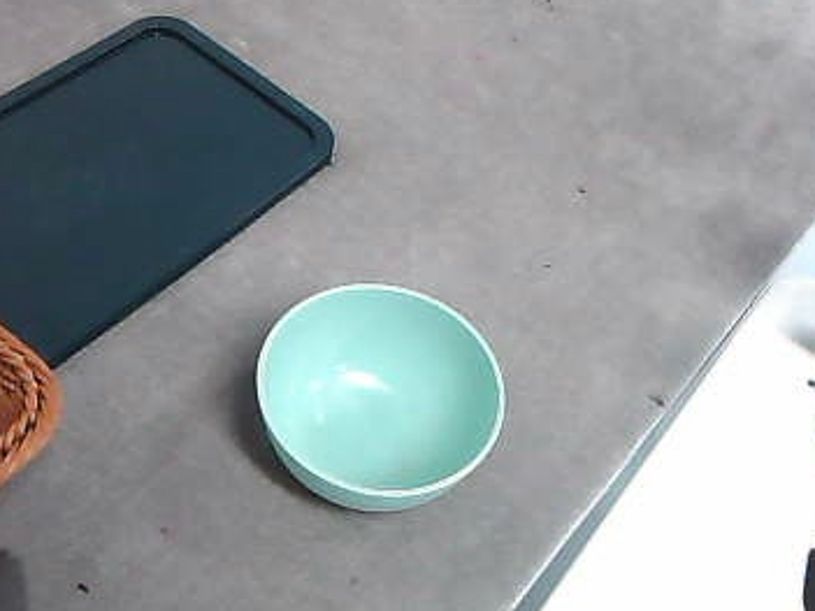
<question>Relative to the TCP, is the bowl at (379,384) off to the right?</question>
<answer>No</answer>
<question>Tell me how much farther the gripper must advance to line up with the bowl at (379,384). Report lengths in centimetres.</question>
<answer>41 centimetres more.</answer>
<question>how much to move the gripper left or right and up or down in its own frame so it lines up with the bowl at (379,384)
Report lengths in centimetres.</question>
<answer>Move the gripper 2 centimetres to the left and 16 centimetres down.</answer>
